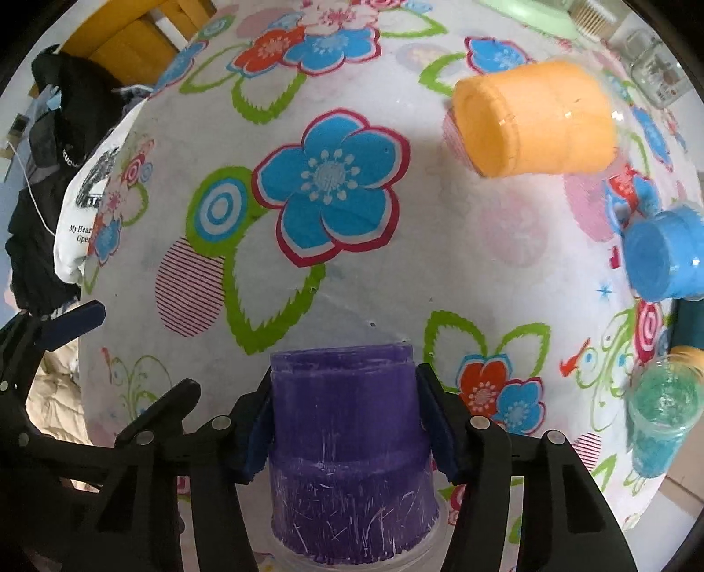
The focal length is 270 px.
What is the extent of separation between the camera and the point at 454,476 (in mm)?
60

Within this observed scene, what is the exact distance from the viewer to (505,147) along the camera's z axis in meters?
0.087

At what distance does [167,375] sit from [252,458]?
0.399ft

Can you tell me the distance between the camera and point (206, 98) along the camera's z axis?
145 mm

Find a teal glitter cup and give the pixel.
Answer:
(660, 414)

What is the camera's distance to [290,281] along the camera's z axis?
137 mm

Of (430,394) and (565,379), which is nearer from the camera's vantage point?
(430,394)

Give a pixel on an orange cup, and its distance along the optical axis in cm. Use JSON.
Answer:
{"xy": [533, 118], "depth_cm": 7.4}

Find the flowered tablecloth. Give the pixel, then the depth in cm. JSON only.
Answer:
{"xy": [352, 273], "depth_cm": 13.4}

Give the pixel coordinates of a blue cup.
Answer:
(664, 255)

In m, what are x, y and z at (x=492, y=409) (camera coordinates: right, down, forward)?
(0.079, 0.060, 0.126)

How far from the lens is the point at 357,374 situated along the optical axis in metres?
0.078

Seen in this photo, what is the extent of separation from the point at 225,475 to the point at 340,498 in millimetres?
33

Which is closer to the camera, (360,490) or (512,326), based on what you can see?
(360,490)

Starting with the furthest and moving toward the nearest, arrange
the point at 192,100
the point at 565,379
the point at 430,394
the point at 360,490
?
1. the point at 192,100
2. the point at 565,379
3. the point at 430,394
4. the point at 360,490

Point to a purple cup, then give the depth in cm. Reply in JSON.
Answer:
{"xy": [347, 445], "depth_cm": 7.1}

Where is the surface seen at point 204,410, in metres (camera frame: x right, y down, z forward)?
(-0.091, 0.069, 0.143)

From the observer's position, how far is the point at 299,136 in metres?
0.137

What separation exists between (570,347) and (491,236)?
0.279ft

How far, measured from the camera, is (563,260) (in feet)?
0.399

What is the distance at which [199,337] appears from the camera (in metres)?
0.143
